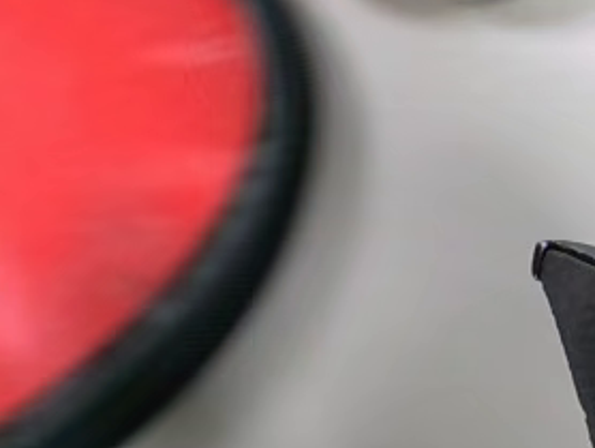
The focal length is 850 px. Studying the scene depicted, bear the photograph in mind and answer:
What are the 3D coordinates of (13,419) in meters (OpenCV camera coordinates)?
(-0.052, 0.036, 0.151)

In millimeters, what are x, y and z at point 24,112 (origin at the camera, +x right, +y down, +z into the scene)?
(-60, -25, 181)

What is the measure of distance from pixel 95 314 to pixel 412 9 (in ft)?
0.349

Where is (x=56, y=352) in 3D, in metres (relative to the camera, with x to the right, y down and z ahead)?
(-0.046, 0.024, 0.157)

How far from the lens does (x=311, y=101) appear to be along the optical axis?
18.3 cm

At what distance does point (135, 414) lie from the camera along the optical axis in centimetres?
15.7

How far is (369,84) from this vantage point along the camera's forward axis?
20.0 cm

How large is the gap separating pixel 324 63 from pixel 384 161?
30 millimetres

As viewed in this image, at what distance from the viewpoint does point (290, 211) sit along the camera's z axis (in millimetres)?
175

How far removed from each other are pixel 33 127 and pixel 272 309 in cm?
6.5

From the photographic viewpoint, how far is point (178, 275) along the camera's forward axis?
0.165 m

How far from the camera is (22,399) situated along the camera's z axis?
153mm

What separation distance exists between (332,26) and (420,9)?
0.069 feet

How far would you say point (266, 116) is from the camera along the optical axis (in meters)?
0.177

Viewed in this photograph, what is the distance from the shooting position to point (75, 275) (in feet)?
0.539

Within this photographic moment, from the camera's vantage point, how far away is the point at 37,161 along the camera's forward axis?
175 millimetres
